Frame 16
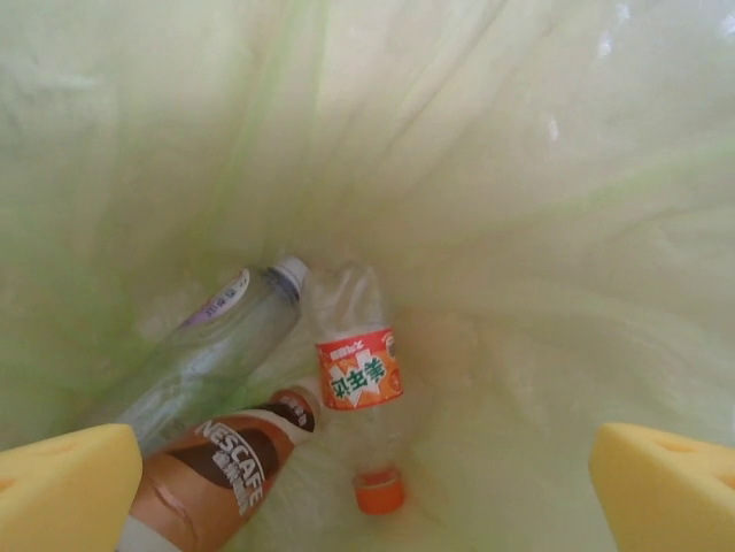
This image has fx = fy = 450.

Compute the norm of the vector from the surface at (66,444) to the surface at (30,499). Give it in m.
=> 0.018 metres
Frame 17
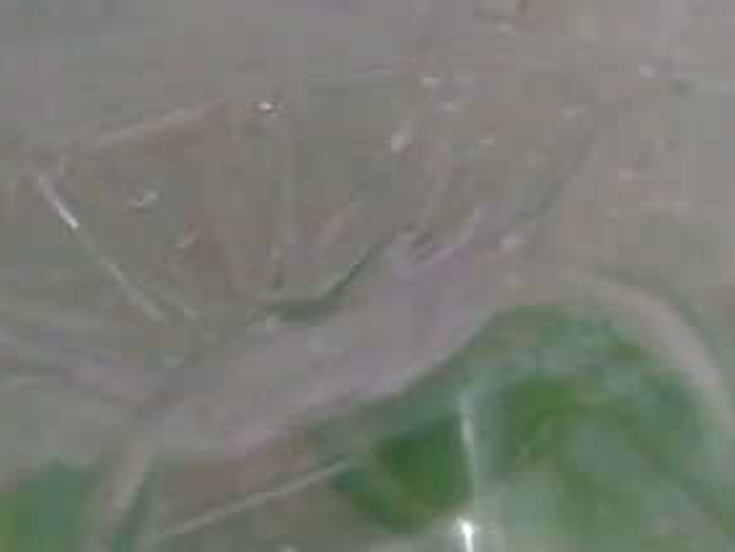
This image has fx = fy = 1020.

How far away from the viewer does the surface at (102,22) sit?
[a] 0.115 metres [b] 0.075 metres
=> b
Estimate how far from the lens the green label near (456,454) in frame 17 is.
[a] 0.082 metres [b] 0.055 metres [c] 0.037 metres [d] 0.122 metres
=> a
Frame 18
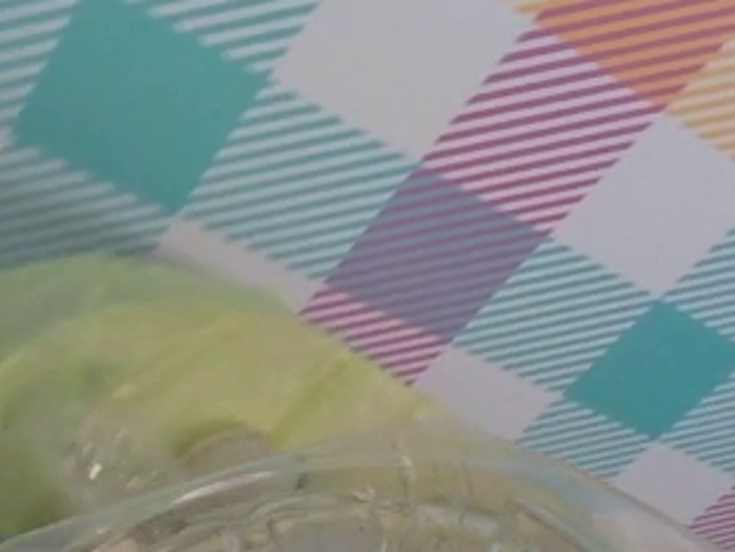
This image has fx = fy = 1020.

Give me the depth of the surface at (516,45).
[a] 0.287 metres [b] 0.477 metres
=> b
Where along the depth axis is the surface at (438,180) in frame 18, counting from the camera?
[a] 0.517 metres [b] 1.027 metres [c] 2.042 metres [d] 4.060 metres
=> a
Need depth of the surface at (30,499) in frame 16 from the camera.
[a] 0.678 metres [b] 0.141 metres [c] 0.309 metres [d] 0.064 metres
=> d
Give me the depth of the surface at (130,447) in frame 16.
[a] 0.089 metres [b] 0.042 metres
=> a
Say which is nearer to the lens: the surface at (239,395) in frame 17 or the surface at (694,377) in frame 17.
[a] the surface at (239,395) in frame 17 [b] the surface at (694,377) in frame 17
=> a
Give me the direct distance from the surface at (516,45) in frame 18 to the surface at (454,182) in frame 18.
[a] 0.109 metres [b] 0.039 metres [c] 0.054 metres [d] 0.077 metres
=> d
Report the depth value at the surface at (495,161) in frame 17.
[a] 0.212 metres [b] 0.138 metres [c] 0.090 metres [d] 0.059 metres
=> c
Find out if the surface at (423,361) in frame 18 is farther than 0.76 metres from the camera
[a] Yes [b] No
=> b
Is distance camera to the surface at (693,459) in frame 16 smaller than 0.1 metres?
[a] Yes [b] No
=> a
